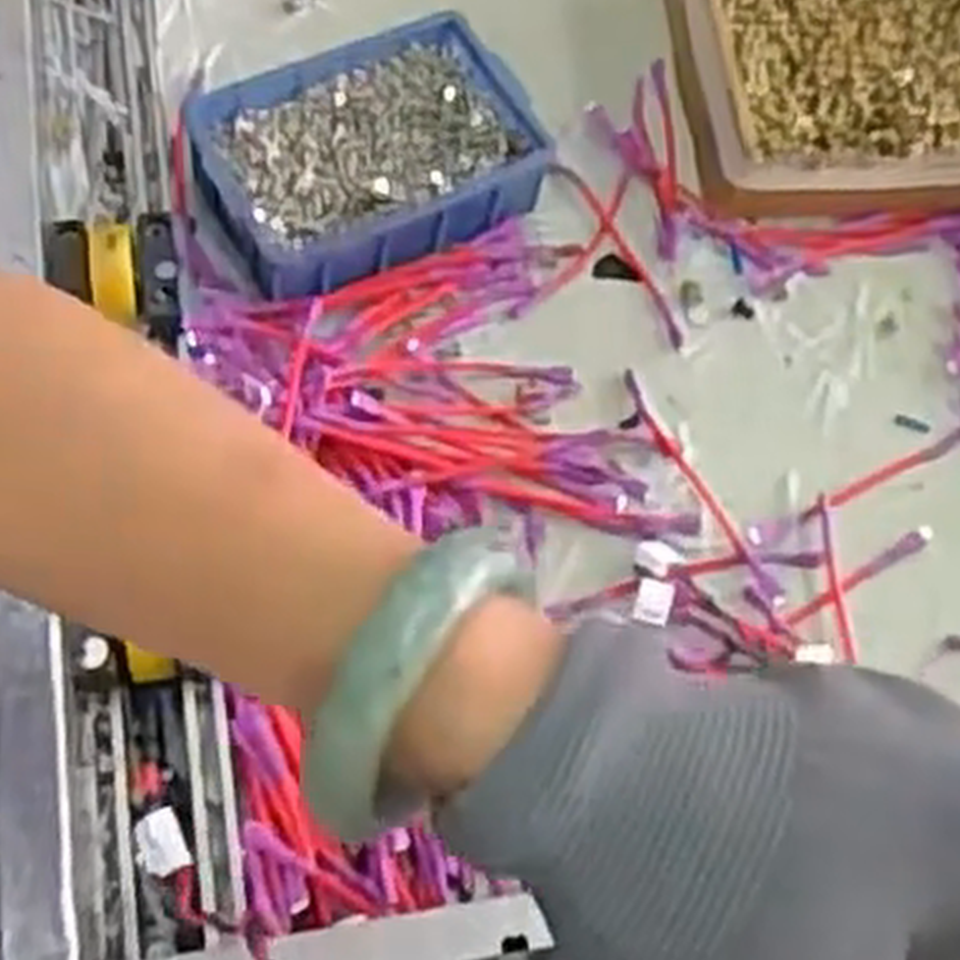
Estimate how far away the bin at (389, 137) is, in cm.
72.1
